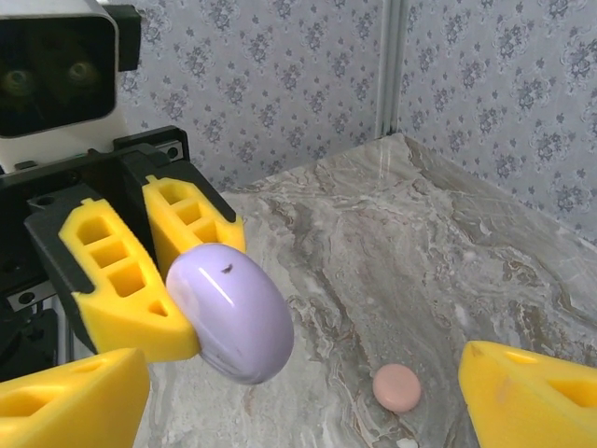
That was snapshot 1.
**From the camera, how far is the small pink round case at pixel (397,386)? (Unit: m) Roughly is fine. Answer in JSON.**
{"estimate_m": 0.38}

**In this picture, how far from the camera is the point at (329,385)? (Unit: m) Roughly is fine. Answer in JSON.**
{"estimate_m": 0.40}

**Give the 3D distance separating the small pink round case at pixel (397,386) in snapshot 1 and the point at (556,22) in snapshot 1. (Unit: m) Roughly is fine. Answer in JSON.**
{"estimate_m": 0.53}

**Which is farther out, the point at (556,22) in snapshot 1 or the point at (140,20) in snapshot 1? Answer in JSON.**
{"estimate": "point at (556,22) in snapshot 1"}

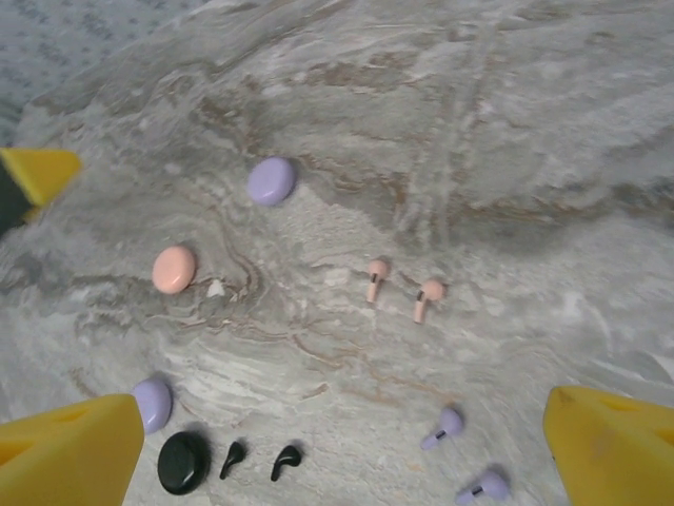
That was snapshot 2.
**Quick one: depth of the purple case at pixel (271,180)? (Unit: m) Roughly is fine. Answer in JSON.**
{"estimate_m": 0.38}

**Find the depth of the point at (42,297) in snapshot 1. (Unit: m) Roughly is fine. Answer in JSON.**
{"estimate_m": 0.16}

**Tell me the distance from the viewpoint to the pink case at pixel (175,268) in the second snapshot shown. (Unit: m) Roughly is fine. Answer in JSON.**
{"estimate_m": 0.41}

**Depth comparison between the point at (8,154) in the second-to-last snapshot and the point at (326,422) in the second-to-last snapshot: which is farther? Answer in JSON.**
{"estimate": "point at (326,422) in the second-to-last snapshot"}

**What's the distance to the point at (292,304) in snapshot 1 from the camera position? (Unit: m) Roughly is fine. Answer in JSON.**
{"estimate_m": 0.49}

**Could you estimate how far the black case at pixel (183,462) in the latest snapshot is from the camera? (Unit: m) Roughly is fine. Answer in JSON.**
{"estimate_m": 0.34}

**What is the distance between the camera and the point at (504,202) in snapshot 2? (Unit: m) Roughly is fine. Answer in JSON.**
{"estimate_m": 0.29}

